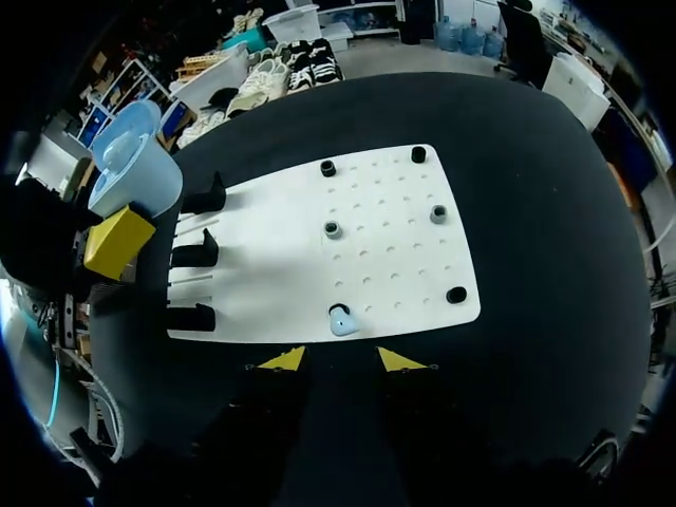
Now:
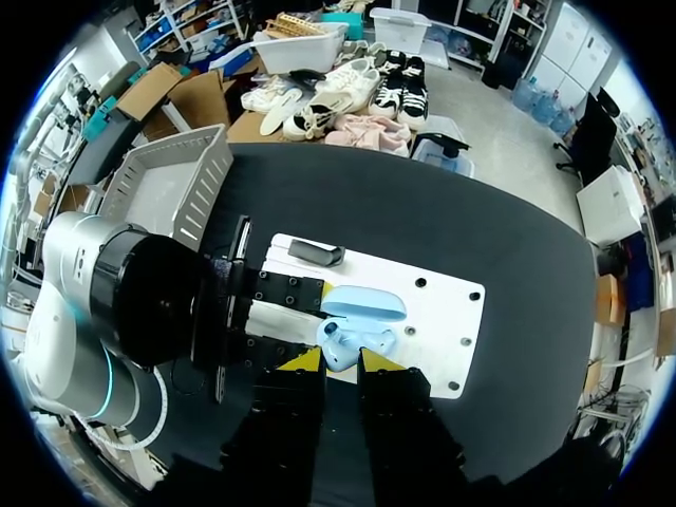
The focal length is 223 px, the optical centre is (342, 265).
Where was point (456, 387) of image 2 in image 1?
[461, 297]
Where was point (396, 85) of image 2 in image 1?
[304, 66]
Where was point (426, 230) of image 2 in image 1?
[328, 128]
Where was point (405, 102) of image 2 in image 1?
[316, 75]
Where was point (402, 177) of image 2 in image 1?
[294, 104]
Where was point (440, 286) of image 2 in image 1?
[366, 164]
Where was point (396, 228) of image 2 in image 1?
[293, 142]
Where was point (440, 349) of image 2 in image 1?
[402, 241]
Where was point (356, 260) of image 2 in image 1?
[251, 187]
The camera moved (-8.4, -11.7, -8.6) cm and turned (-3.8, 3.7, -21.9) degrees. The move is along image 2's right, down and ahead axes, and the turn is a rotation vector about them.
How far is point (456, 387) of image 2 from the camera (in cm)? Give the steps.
Same point in image 1: (461, 297)
Lens distortion: too large to triangulate
Estimated depth ~ 22.4 cm
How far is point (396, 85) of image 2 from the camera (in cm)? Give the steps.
Same point in image 1: (304, 66)
Lens distortion: too large to triangulate
Estimated depth ~ 59.2 cm
